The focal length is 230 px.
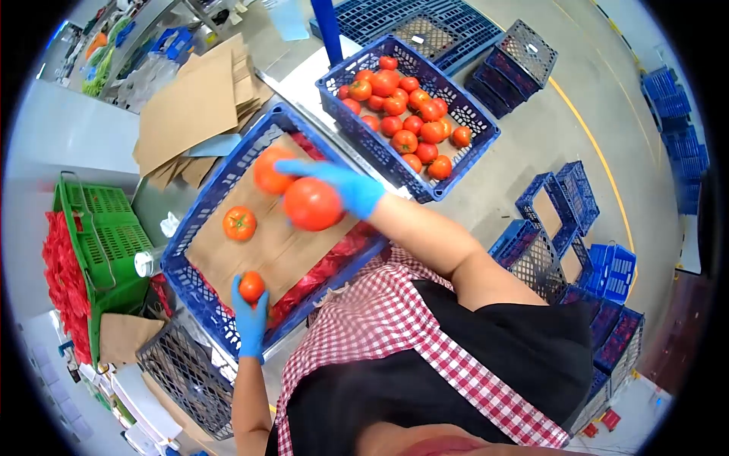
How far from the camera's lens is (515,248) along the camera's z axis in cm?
119.1

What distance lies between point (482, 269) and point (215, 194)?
1.724 ft

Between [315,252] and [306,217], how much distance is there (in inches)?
8.66

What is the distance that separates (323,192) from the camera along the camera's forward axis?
0.28 meters

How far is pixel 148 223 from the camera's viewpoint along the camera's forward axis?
566mm

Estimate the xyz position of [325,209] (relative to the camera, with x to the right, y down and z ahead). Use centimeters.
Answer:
(-4.2, -2.1, 28.4)

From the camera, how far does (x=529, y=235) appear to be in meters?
1.18

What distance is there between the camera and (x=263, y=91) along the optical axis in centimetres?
54.0

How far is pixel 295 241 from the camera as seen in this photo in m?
0.49

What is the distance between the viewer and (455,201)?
1393 millimetres

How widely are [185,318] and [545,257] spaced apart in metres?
1.77

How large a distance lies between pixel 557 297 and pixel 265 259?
168.7 cm

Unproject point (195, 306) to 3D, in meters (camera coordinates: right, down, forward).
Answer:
(-0.405, 0.199, 0.446)

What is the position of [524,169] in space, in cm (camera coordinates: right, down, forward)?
(118.8, -40.6, 134.4)

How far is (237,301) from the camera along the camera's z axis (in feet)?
1.41

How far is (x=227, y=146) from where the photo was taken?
0.55 meters
